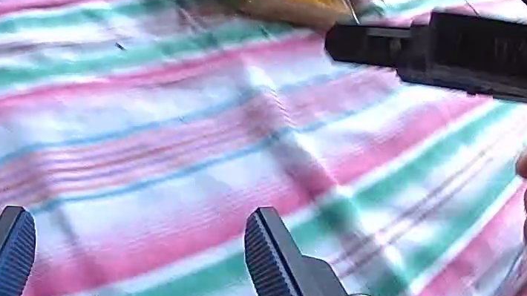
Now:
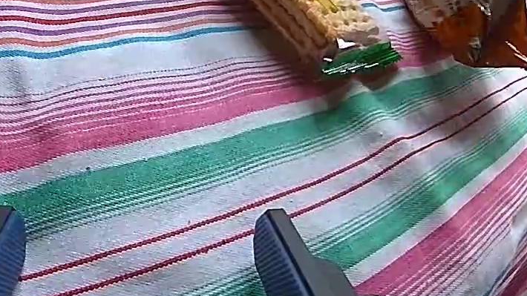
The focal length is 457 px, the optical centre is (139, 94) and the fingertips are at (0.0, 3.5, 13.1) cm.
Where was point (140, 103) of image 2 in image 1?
[160, 236]
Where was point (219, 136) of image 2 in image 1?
[225, 254]
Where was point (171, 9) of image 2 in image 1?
[180, 145]
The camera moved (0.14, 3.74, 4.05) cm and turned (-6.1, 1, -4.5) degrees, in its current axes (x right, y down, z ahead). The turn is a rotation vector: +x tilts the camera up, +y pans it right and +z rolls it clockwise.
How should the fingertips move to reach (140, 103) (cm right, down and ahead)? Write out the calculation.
Same point in image 1: (160, 236)
Lens distortion: too large to triangulate
Depth by eye: about 15.1 cm
Right of the camera = (x - centre x) * depth / focal length = (140 - 139) * 15.1 / 457 = 0.0 cm
Down from the camera = (y - centre y) * depth / focal length = (103 - 94) * 15.1 / 457 = 0.3 cm
Offset = (right, down, depth) - fingertips = (0.0, 0.3, 15.1) - (0.0, 3.5, 13.1) = (0.0, -3.2, 2.0) cm
Between the fingers? no
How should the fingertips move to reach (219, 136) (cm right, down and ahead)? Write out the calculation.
Same point in image 1: (225, 254)
Lens distortion: too large to triangulate
Depth by eye: about 15.0 cm
Right of the camera = (x - centre x) * depth / focal length = (219 - 139) * 15.0 / 457 = 2.6 cm
Down from the camera = (y - centre y) * depth / focal length = (136 - 94) * 15.0 / 457 = 1.4 cm
Offset = (right, down, depth) - fingertips = (2.6, 1.4, 15.0) - (0.0, 3.5, 13.1) = (2.6, -2.1, 1.9) cm
Between the fingers? no
